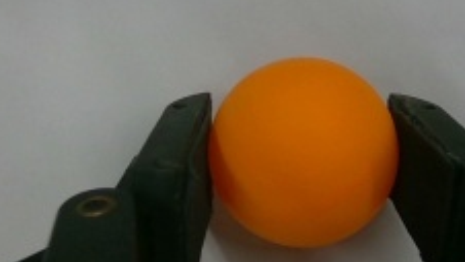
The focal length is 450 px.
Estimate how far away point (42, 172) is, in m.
0.111
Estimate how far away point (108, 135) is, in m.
0.115
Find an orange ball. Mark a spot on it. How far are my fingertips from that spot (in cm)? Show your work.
Where the fingertips would meet: pixel (297, 128), depth ≈ 11.2 cm
Orange ball: pixel (303, 149), depth ≈ 7.3 cm
Forward = object depth - fingertip depth = 7.3 - 11.2 = -3.9 cm
Right of the fingertips ≈ -0.2 cm
Down from the fingertips ≈ 0.1 cm
Straight-line distance = √(forward² + right² + down²) = √((-3.9)² + (-0.2)² + 0.1²) = 3.9 cm
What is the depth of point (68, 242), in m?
0.058
